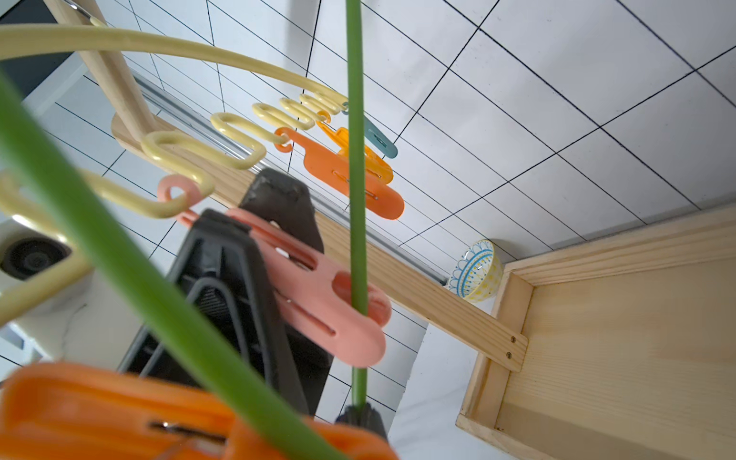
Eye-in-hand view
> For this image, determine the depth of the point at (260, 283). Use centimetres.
About 7.7 centimetres from the camera.
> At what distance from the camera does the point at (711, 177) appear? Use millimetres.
Looks like 335 millimetres.
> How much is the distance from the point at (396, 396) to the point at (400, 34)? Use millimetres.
I'd say 683 millimetres.
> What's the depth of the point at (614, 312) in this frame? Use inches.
Close to 14.3 inches.
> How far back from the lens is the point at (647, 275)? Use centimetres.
About 35.3 centimetres.
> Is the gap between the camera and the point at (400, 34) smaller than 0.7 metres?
Yes.
